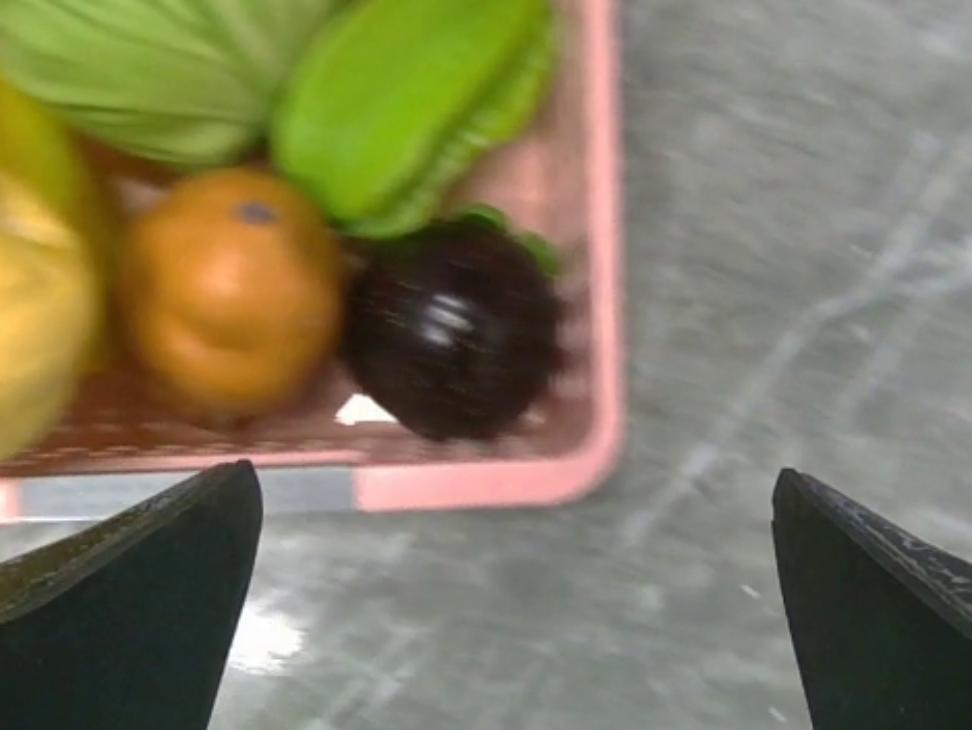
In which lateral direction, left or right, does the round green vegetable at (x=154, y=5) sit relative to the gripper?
left
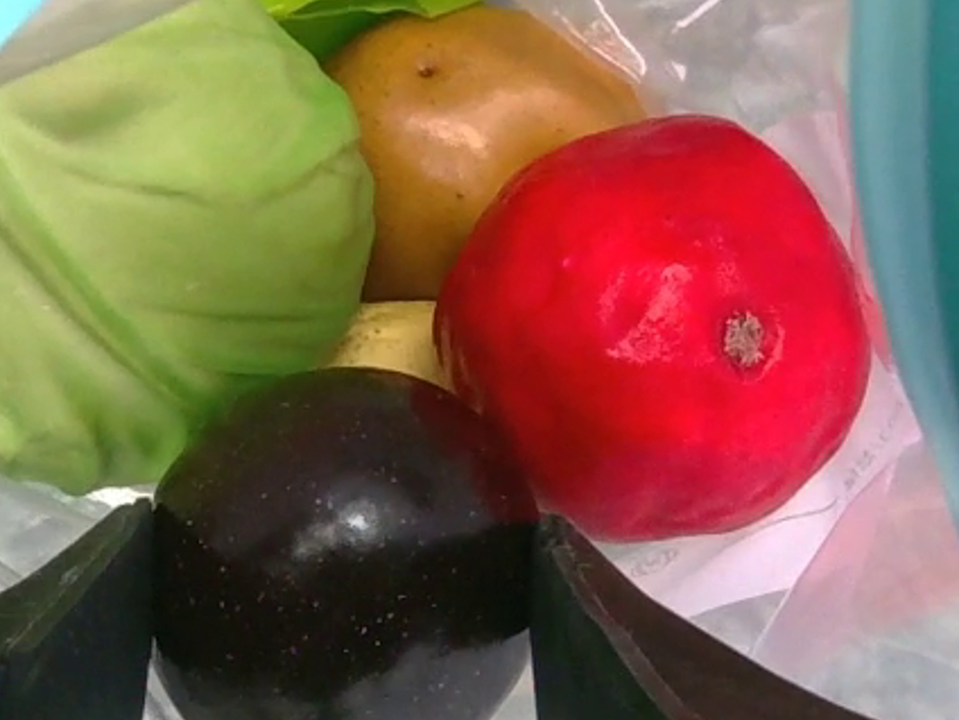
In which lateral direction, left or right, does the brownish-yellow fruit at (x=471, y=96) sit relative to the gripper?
right
